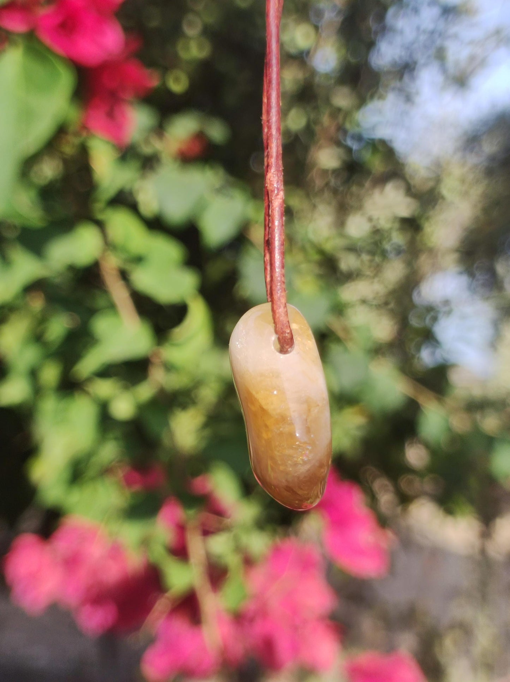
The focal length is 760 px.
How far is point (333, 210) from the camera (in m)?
0.370
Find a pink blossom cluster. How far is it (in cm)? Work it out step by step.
Location: (352, 530)
Edges: (329, 472), (373, 576)
Span in pixels = √((373 − 329)² + (576 − 472)²) = 113 px
Real span ≈ 5.0 cm
Distance = focal length × real span ÷ span in pixels = 760 × 5.0 ÷ 113 = 33.6 cm
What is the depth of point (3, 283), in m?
0.240
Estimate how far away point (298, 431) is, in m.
0.154
